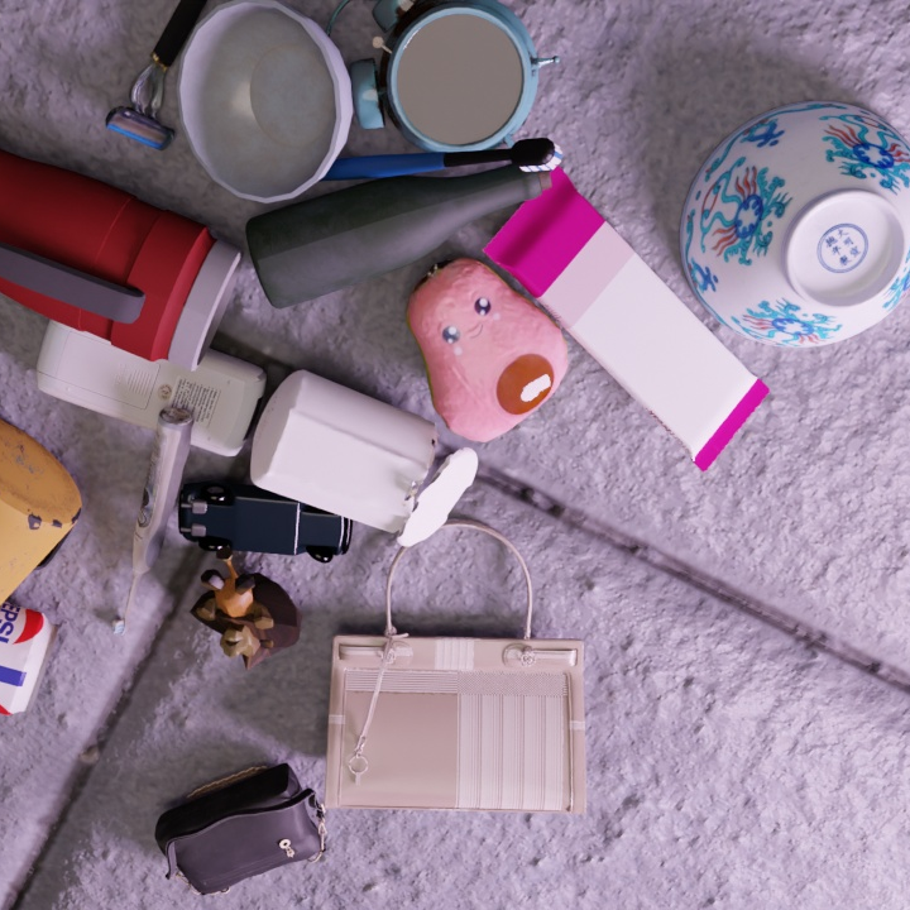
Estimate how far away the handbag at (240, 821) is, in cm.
83.0
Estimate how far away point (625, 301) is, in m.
0.69
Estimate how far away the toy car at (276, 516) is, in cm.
74.6
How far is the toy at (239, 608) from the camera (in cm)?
74.7
